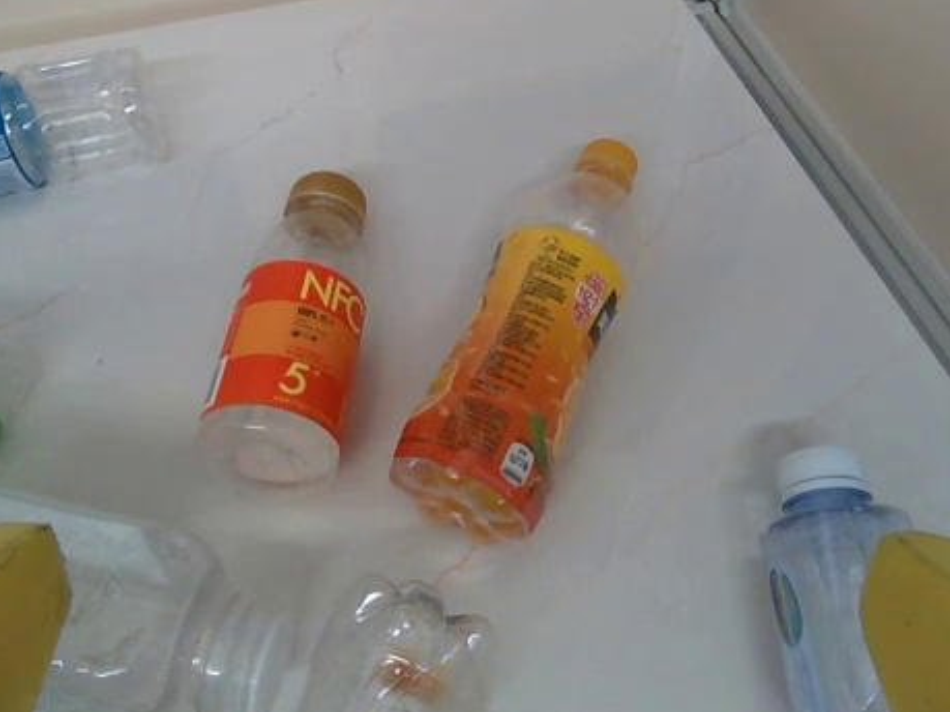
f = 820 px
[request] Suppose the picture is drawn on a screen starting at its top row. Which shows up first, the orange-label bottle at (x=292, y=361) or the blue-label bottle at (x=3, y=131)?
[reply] the blue-label bottle
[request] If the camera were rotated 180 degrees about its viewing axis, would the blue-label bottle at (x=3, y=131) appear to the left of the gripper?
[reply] no
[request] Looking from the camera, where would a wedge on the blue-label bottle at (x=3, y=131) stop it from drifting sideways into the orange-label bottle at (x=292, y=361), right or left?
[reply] right
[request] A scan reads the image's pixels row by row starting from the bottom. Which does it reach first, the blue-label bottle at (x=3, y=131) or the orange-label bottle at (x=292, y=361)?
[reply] the orange-label bottle
